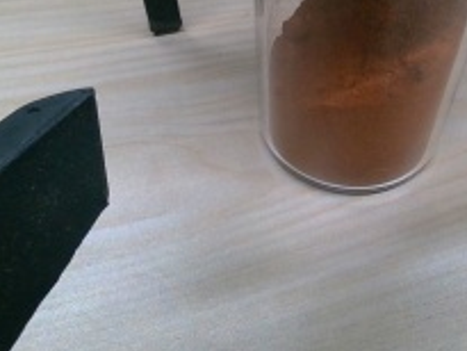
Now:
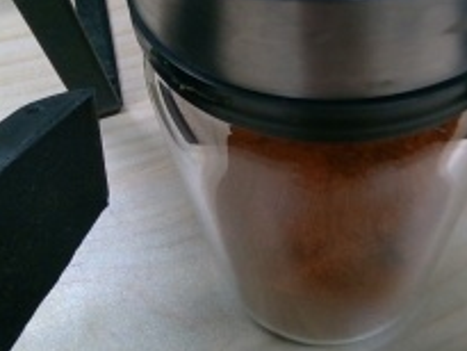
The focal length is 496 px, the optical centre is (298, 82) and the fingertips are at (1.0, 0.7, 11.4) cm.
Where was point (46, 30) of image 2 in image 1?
out of view
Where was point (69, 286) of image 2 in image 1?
[136, 146]
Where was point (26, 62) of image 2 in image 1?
out of view
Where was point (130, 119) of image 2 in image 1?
[188, 36]
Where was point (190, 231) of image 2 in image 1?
[238, 114]
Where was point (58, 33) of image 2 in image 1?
out of view
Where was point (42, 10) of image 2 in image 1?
out of view
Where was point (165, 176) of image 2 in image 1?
[217, 77]
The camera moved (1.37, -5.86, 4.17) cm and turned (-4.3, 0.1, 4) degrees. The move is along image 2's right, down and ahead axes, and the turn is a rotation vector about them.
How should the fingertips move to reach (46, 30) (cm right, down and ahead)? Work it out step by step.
In image 1: out of view, so can't triangulate
Depth by eye ≈ 18.6 cm
Right of the camera = (x − centre x) × depth / focal length = (46 − 298) × 18.6 / 496 = -9.5 cm
Down from the camera = (y − centre y) × depth / focal length = (30 − 82) × 18.6 / 496 = -2.0 cm
From the fingertips = (right, down, depth) − fingertips = (-9.5, -2.0, 18.6) − (1.0, 0.7, 11.4) = (-10.5, -2.7, 7.2) cm
Between the fingers? no
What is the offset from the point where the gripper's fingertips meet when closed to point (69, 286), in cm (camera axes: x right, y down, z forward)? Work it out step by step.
In image 1: (136, 146)
Lens distortion: small
Without the rotation = (136, 146) rotated by (4.3, -0.1, -4) degrees = (140, 120)
Parallax in y = 120 − 286 = -166 px
Pixels from centre = 120 − 82 = 38 px
Depth = (focal length × move down − pixels from centre × move ahead) / parallax = (496 × (-5.86) − 38 × 4.17) / (-166) = (-2906.56 − 158.46) / (-166) = -3065.02 / (-166) = 18.5 cm
Right of the camera = (x − centre x) × depth / focal length = (69 − 298) × 18.5 / 496 = -8.5 cm
Down from the camera = (y − centre y) × depth / focal length = (286 − 82) × 18.5 / 496 = 7.6 cm
From the fingertips = (right, down, depth) − fingertips = (-8.5, 7.6, 18.5) − (1.0, 0.7, 11.4) = (-9.5, 6.9, 7.1) cm
Between the fingers? no
